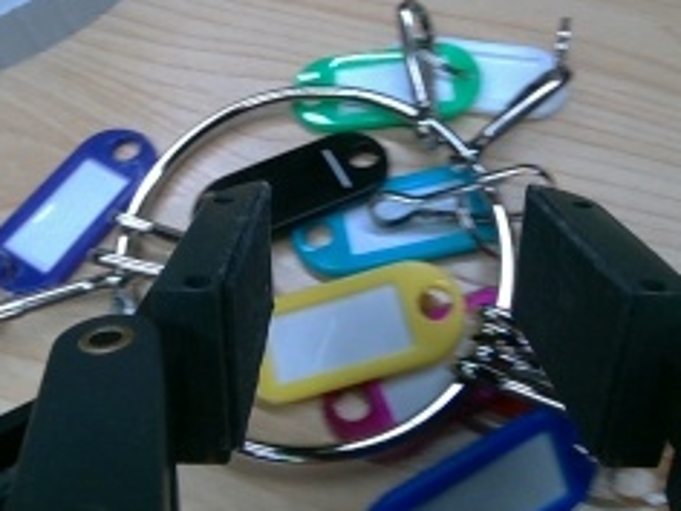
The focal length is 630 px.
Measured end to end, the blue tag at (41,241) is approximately 1.9 inches.
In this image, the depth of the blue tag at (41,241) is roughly 5.6 inches.
